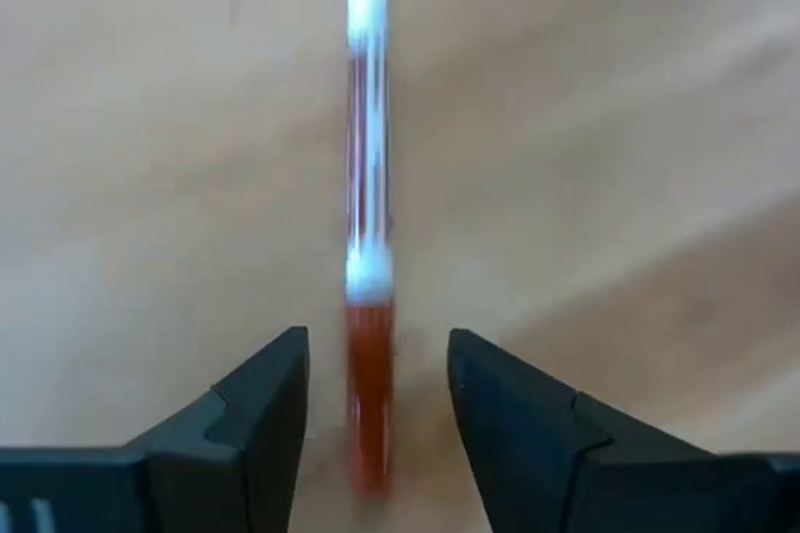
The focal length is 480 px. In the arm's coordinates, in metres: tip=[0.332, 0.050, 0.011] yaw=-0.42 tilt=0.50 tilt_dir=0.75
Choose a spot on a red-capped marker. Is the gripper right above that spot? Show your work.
Red-capped marker: at (369, 296)
Where the gripper would land: (379, 353)
Error right in the picture: about -0.003 m
Error up in the picture: about 0.013 m
Picture right, in the arm's axes = (cos(yaw), sin(yaw)) = (cos(-0.42), sin(-0.42)) = (0.913, -0.408)
Picture up, in the arm's axes = (-sin(yaw), cos(yaw)) = (0.408, 0.913)
Move = error right * picture right + error up * picture up = -0.003 * (0.913, -0.408) + 0.013 * (0.408, 0.913) = (0.003, 0.013) m
Goal = tip + move = (0.332, 0.050) + (0.003, 0.013) = (0.335, 0.063) m
Distance to move = sqrt(0.003^2 + 0.013^2) = 0.013 m
Lined up (within 0.02 m)? 0.013 < 0.02, so yes
